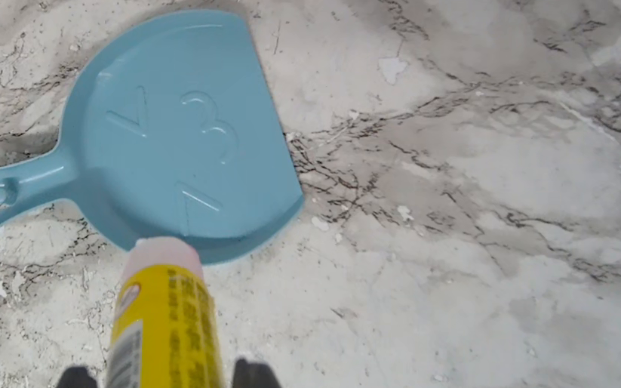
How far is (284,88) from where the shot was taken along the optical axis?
319mm

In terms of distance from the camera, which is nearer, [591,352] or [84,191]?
[84,191]

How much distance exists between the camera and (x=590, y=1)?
1.102 ft

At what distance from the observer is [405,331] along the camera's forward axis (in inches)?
12.57

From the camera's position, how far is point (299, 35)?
321 mm

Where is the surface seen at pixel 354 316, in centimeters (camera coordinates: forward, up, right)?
(31.7, -6.2, 2.0)

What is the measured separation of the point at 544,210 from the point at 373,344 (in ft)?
0.374

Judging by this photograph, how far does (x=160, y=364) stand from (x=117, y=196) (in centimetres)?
24.1

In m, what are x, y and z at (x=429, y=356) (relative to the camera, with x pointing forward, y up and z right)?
(0.320, -0.078, 0.057)

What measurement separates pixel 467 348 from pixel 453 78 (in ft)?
0.451

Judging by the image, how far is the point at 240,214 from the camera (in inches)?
12.24

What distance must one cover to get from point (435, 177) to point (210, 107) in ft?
0.436

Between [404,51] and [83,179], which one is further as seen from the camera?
[404,51]

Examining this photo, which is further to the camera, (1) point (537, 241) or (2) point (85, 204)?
(1) point (537, 241)

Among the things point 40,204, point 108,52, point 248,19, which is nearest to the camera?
point 40,204

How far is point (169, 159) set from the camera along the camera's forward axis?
0.309 metres

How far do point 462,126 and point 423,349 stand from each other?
4.60 inches

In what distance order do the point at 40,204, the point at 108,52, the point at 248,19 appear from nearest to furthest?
the point at 40,204 → the point at 108,52 → the point at 248,19

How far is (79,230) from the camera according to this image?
0.304 metres

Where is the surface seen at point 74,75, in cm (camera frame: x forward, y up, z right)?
(30.7, 7.2, -15.4)

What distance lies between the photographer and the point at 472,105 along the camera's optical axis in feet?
1.076

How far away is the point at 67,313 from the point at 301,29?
0.221m

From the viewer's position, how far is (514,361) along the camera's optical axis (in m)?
0.324
